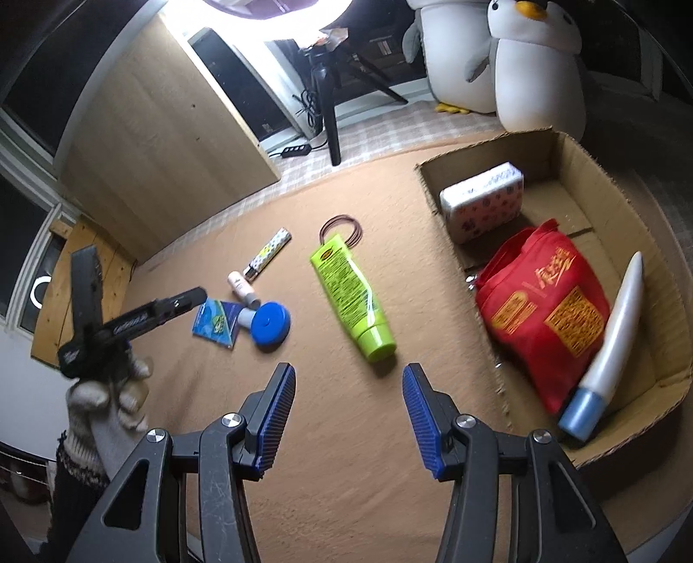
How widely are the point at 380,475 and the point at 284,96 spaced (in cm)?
55.1

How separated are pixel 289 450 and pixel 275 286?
0.19 m

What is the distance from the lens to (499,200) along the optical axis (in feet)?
0.60

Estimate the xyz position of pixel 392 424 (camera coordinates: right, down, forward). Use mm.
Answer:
(37, 103, 203)

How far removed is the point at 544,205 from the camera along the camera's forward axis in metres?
0.20

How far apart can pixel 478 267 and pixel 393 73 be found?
16.79 inches

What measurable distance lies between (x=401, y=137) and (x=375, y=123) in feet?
0.27

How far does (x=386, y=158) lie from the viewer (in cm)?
32.8

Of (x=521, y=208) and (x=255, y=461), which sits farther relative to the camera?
(x=521, y=208)

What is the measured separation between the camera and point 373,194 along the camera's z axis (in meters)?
0.31

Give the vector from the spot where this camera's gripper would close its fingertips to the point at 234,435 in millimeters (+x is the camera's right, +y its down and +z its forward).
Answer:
(-36, 5, -60)

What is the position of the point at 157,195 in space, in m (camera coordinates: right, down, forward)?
(-0.412, -0.228, 0.436)

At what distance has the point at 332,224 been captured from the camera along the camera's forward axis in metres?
0.32

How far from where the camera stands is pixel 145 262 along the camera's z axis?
0.62m

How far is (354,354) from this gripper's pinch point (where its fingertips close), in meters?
0.11

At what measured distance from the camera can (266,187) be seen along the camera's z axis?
1.440ft

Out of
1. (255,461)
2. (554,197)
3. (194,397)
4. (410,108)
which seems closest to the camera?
(255,461)

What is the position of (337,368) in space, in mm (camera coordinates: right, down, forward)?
(-10, 64, 244)

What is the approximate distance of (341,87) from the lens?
40.0cm

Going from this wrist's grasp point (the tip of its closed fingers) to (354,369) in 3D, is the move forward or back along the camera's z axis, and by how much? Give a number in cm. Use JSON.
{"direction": "forward", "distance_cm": 10.7}

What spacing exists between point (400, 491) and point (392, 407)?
0.08 m

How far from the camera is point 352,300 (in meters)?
0.25

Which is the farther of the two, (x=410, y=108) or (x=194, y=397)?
(x=410, y=108)

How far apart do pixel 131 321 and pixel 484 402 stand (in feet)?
0.98

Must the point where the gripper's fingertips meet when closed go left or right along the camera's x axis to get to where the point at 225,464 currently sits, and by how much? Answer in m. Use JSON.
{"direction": "left", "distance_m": 0.034}

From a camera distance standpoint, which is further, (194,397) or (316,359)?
(194,397)

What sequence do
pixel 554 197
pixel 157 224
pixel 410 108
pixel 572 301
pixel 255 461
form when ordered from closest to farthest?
pixel 255 461, pixel 572 301, pixel 554 197, pixel 410 108, pixel 157 224
